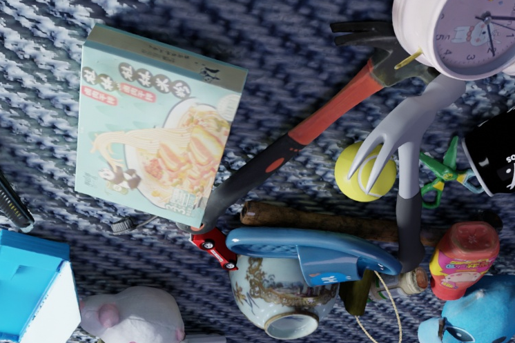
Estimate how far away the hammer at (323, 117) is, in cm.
66.5
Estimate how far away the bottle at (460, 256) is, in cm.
80.5
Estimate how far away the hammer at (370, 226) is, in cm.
80.9
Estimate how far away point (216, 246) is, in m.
0.791
